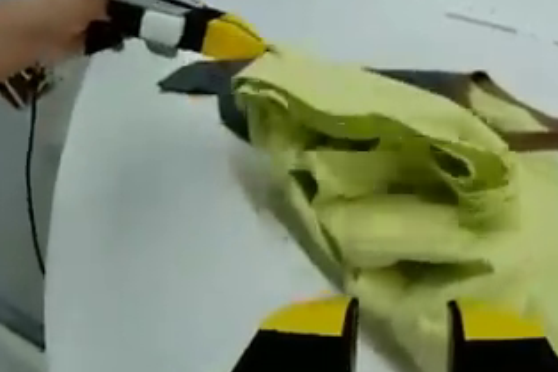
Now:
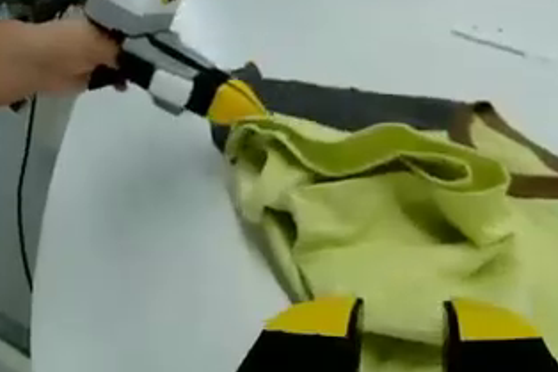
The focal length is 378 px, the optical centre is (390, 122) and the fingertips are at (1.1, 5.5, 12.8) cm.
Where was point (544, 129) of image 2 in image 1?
[537, 96]
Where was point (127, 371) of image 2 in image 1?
[141, 344]
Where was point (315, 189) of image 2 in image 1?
[319, 152]
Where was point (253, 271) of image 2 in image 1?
[265, 233]
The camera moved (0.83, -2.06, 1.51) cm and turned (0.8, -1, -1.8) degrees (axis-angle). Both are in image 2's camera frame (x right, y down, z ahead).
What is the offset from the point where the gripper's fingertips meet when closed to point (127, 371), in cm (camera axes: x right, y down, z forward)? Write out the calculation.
In image 1: (141, 344)
Lens distortion: too large to triangulate
Depth by eye ~ 14.4 cm
Right of the camera ~ -15.4 cm
Down from the camera ~ 14.6 cm
From the fingertips = (right, down, depth) - fingertips = (-15.4, 14.6, 14.4) - (1.1, 5.5, 12.8) = (-16.5, 9.1, 1.6) cm
Between the fingers? no
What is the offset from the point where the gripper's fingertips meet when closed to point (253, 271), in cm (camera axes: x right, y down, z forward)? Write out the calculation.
In image 1: (265, 233)
Lens distortion: too large to triangulate
Depth by eye ~ 20.9 cm
Right of the camera ~ -8.4 cm
Down from the camera ~ 9.2 cm
From the fingertips = (right, down, depth) - fingertips = (-8.4, 9.2, 20.9) - (1.1, 5.5, 12.8) = (-9.5, 3.7, 8.1) cm
Between the fingers? no
